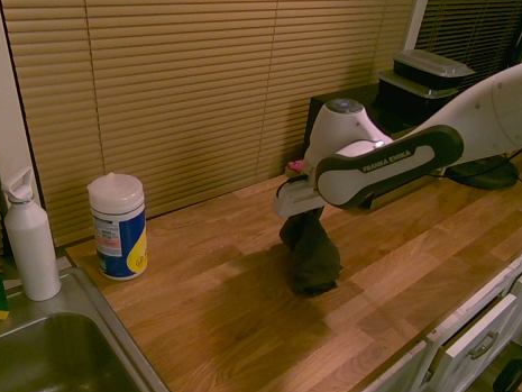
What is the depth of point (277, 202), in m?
0.931
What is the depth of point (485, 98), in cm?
59.9
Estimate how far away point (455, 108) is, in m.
0.627
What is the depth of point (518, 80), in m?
0.570
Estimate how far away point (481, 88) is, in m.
0.612
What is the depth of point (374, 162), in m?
0.695
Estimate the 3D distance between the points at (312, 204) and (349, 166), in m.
0.247
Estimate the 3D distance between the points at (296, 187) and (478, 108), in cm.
38.0
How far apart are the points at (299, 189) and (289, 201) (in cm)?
3.3
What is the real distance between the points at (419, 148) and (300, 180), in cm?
29.5
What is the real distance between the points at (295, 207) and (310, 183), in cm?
6.3
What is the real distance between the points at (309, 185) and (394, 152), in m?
0.266
